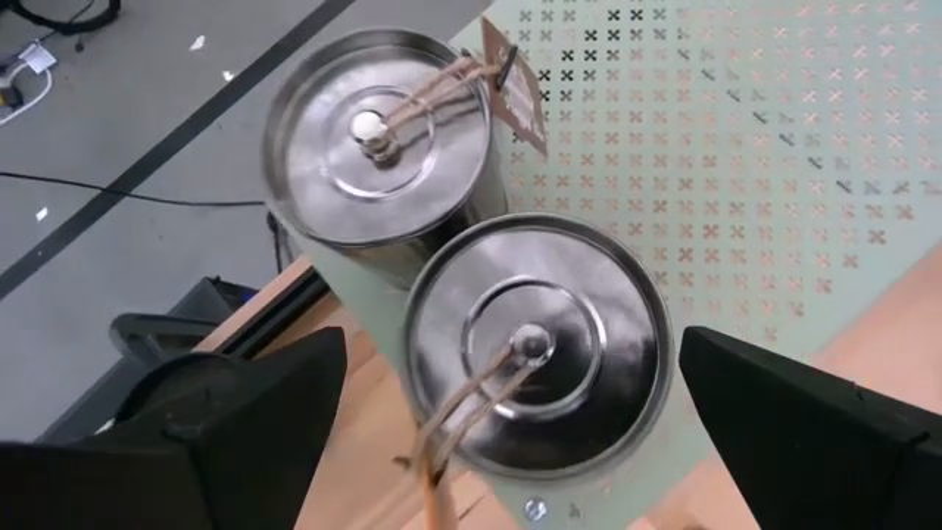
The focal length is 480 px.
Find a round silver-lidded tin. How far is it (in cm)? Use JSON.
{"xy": [535, 287], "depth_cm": 13.6}
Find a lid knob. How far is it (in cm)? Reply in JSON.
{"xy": [371, 133], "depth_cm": 14.7}
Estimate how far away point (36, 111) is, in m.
1.508
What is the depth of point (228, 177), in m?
1.374
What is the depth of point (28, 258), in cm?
141.3
